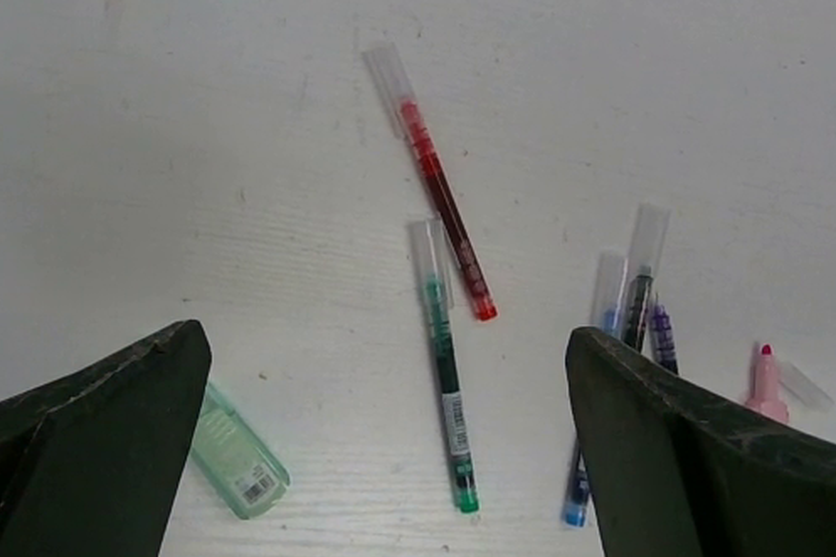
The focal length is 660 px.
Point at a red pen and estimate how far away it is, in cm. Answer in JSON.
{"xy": [384, 64], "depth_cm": 32.0}
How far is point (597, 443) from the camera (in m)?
0.127
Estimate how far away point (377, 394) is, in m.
0.310
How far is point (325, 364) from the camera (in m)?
0.303
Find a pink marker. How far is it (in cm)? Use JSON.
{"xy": [766, 369], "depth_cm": 38.1}
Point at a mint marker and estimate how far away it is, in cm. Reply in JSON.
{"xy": [426, 234], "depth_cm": 32.0}
